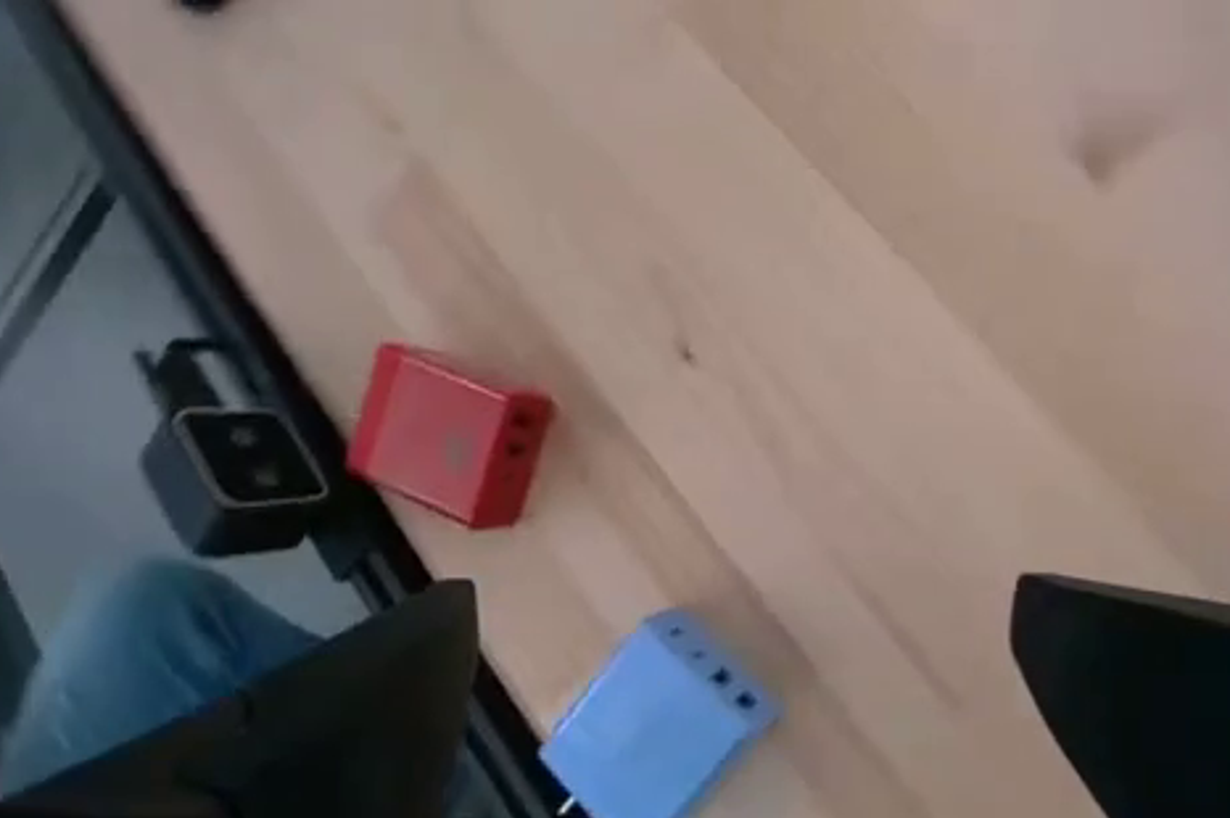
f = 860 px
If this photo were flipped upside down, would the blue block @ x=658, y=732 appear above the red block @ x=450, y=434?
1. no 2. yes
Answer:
2.
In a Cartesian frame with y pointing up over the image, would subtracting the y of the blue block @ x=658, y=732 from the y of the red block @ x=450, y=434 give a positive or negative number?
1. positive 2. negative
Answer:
1.
